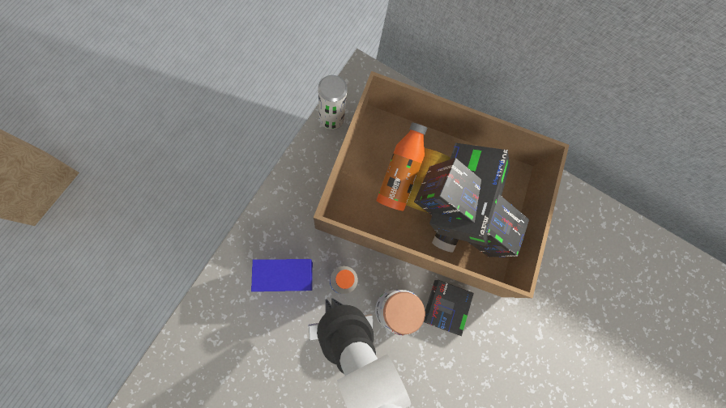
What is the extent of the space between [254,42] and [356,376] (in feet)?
5.975

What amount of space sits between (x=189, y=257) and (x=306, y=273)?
114.4 cm

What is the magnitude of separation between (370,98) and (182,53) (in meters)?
1.413

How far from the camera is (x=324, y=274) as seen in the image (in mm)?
764

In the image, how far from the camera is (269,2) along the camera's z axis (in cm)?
193.2

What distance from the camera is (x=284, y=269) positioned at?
0.678 m

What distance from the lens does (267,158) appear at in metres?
1.757

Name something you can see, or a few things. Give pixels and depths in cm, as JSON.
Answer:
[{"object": "bottle", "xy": [343, 280], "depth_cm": 62.3}, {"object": "box", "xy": [448, 307], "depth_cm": 74.2}, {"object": "jar", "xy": [399, 312], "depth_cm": 65.9}]

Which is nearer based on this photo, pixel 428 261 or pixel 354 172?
pixel 428 261

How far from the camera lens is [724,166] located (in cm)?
84.7

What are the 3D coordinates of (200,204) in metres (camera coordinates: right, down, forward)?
(-0.700, 0.002, 1.684)

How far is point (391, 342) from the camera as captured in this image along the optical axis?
2.453ft

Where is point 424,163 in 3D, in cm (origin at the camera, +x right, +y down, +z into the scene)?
(11.4, -7.4, 72.2)

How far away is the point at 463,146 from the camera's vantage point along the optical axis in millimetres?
700

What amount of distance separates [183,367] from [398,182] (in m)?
0.509

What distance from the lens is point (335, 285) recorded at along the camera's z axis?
0.646 meters

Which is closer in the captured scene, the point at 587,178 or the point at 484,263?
the point at 484,263
